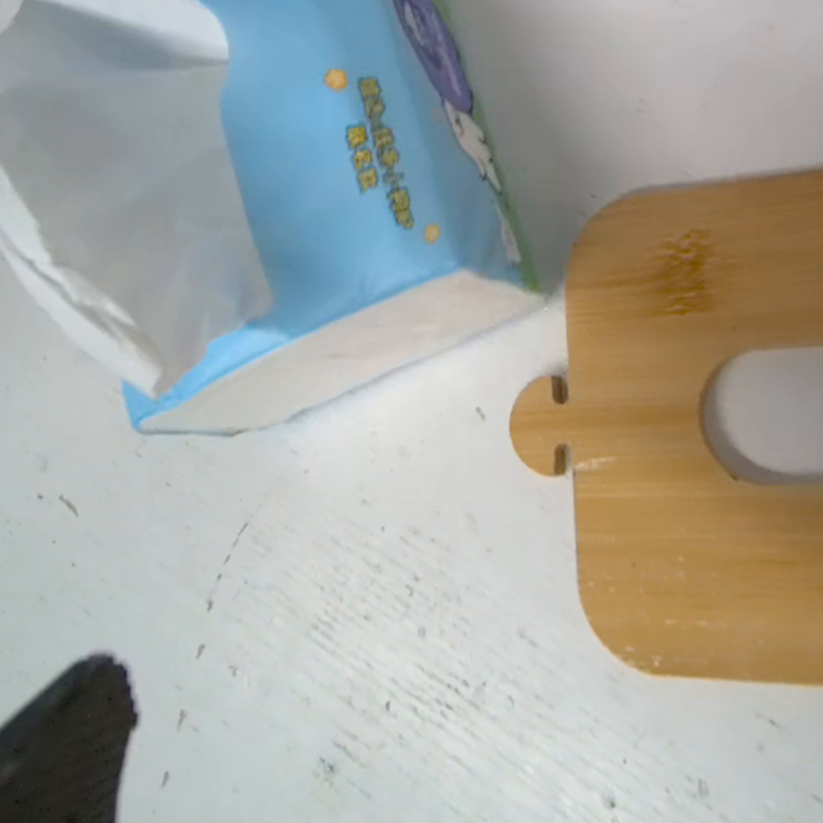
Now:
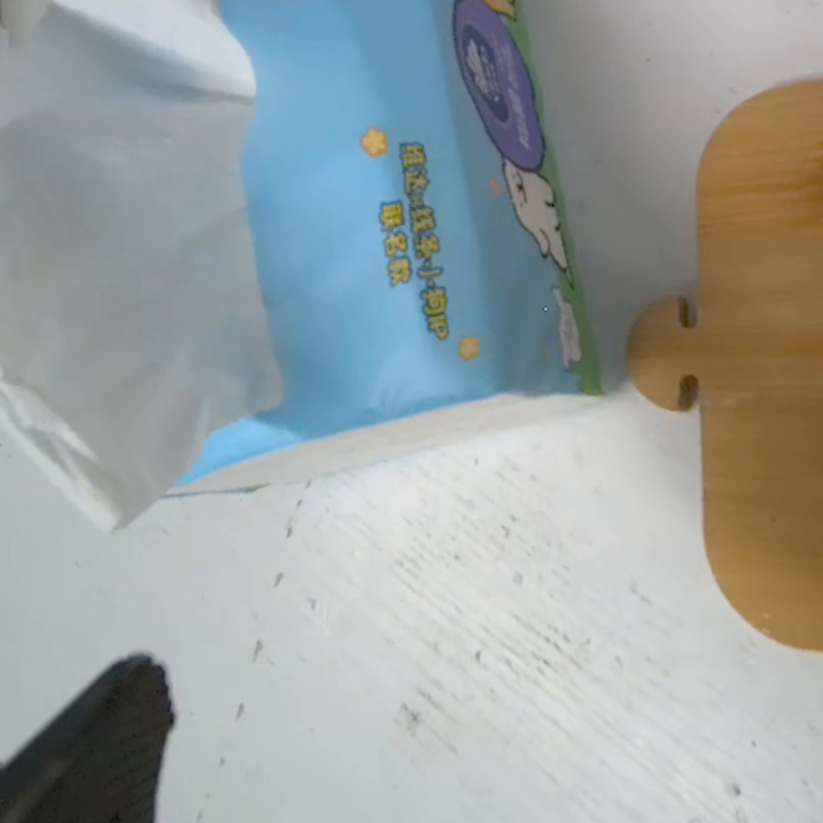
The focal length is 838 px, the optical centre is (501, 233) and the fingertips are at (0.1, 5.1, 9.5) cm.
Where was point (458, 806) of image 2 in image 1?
out of view
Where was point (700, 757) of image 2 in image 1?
[581, 778]
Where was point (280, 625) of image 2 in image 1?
[204, 693]
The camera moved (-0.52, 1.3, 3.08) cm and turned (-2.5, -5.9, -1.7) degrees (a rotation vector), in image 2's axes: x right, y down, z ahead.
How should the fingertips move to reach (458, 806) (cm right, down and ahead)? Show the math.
Same point in image 1: out of view, so can't triangulate
Depth ≈ 20.0 cm
Right of the camera ≈ -1.1 cm
Down from the camera ≈ 12.8 cm
From the fingertips = (right, down, depth) - fingertips = (-1.1, 12.8, 20.0) - (0.1, 5.1, 9.5) = (-1.2, 7.7, 10.5) cm
If I closed now, would that point be between the fingertips? no
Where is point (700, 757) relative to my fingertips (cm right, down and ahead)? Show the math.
Same point in image 1: (581, 778)
Lens distortion: small
Corrected for the turn = (581, 778) rotated by (2.5, 5.9, 1.7) degrees = (650, 738)
Disparity in x = 650 - 700 = -50 px
Pixels from centre = 650 - 501 = 149 px
Depth = (focal length * move right - pixels from centre * move ahead) / disparity = (838 * (-0.52) - 149 * 3.08) / (-50) = (-435.76 - 458.92) / (-50) = -894.68 / (-50) = 17.9 cm
Right of the camera ≈ 4.2 cm
Down from the camera ≈ 10.5 cm
From the fingertips = (right, down, depth) - fingertips = (4.2, 10.5, 17.9) - (0.1, 5.1, 9.5) = (4.1, 5.4, 8.4) cm
If I closed now, would that point be between the fingertips? no
